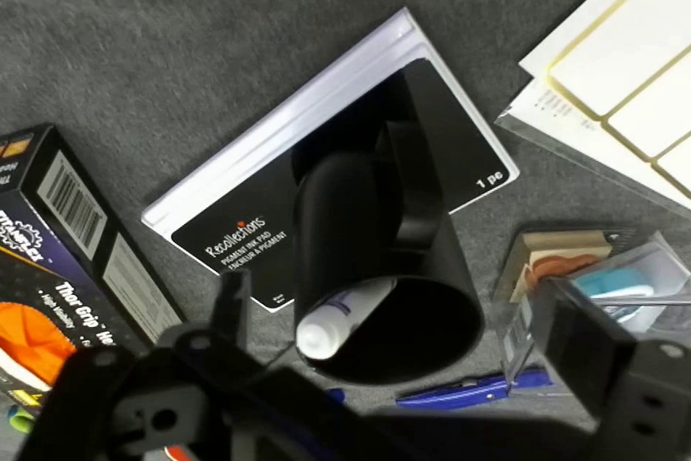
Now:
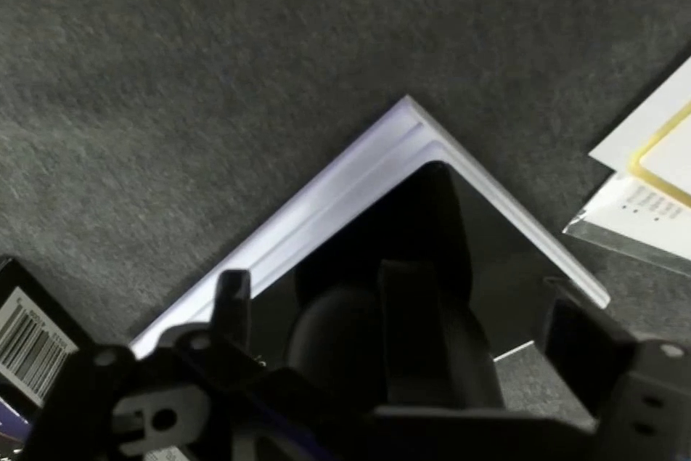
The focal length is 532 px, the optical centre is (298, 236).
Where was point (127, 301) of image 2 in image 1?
[149, 170]
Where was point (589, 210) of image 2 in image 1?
[513, 107]
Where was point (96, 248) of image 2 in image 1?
[132, 120]
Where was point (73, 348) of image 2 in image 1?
[99, 210]
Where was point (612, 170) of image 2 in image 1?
[532, 77]
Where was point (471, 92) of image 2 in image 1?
[447, 10]
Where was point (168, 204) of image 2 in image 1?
[203, 83]
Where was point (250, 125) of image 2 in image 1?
[283, 21]
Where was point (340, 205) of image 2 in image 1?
[345, 89]
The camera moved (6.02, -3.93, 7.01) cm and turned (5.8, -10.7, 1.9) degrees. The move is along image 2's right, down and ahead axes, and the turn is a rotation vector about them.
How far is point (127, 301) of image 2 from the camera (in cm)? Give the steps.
In image 1: (149, 170)
Lens distortion: small
Corrected for the turn = (149, 170) rotated by (-5.8, 10.7, -1.9) degrees = (252, 229)
Disparity in x = 252 - 127 = 125 px
Pixels from centre = 252 - 298 = -46 px
Depth = (focal length · move right - pixels from centre · move ahead) / disparity = (532 · 6.02 - (-46) · 7.01) / 125 = (3202.64 - (-322.46)) / 125 = 3525.1 / 125 = 28.2 cm
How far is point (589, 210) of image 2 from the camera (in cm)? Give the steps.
In image 1: (513, 107)
Lens distortion: small
Corrected for the turn = (513, 107) rotated by (-5.8, 10.7, -1.9) degrees = (629, 144)
Disparity in y = 144 - 210 = -66 px
Pixels from centre = 144 - 236 = -92 px
Depth = (focal length · move down - pixels from centre · move ahead) / disparity = (532 · (-3.93) - (-92) · 7.01) / (-66) = (-2090.76 - (-644.92)) / (-66) = -1445.84 / (-66) = 21.9 cm
